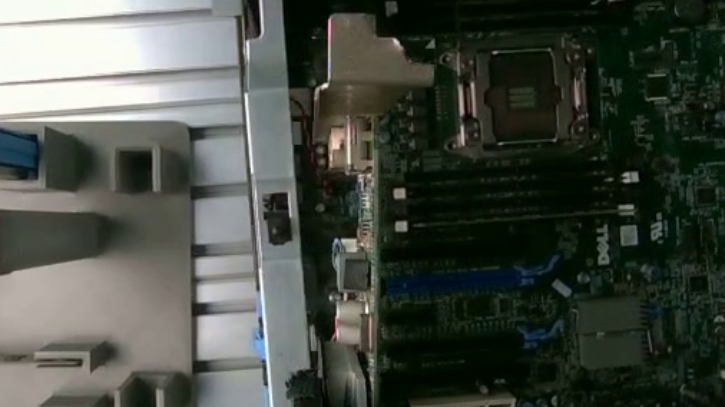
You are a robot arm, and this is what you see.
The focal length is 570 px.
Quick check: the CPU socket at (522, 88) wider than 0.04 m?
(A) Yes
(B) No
(A) Yes
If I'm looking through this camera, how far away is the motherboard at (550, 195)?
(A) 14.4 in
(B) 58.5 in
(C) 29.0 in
(A) 14.4 in
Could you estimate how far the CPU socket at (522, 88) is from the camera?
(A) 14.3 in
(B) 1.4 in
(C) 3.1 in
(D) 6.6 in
(A) 14.3 in
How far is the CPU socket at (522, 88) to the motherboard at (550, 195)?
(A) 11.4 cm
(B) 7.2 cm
(B) 7.2 cm
